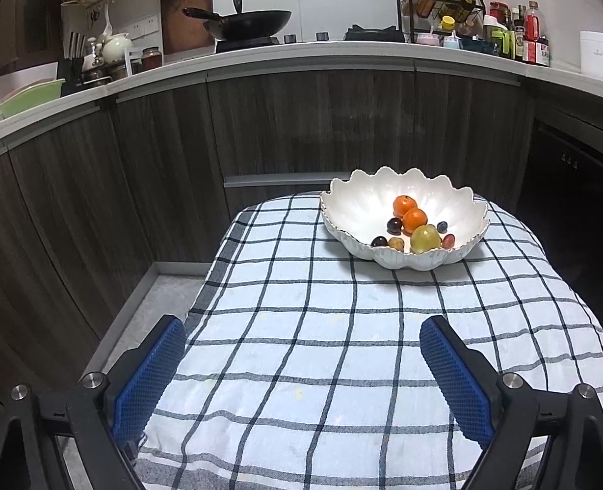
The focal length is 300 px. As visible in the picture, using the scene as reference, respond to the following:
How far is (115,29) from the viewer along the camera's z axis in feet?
3.367

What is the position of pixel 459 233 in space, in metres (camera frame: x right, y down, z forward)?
(0.266, -0.018, 0.460)

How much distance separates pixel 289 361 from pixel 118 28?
1.690 meters

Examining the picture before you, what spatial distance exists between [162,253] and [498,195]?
4.126 ft

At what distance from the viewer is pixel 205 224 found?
1012 millimetres

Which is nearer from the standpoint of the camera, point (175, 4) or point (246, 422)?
point (246, 422)

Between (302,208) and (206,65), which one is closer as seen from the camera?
(302,208)

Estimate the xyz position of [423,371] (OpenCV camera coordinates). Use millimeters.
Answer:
(128, 134, 279)

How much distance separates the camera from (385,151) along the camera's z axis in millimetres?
816

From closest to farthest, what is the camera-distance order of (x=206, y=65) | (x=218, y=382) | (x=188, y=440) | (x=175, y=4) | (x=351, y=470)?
(x=351, y=470), (x=188, y=440), (x=218, y=382), (x=206, y=65), (x=175, y=4)

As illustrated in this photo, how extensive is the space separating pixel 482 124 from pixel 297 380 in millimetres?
852

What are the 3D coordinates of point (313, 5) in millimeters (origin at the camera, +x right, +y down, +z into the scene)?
(50, -1025, 992)

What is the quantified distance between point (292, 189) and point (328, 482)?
2.652 ft

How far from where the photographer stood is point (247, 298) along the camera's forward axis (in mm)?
393

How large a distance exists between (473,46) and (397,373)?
965 millimetres

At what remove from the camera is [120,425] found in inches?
2.20

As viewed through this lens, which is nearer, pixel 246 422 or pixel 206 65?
pixel 246 422

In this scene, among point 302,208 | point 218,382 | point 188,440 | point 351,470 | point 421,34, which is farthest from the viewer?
point 421,34

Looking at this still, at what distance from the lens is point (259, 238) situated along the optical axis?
511 millimetres

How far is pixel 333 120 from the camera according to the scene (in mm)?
781

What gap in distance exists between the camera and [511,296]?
34.3 cm

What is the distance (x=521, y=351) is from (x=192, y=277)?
3.774ft

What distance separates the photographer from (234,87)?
2.434 feet
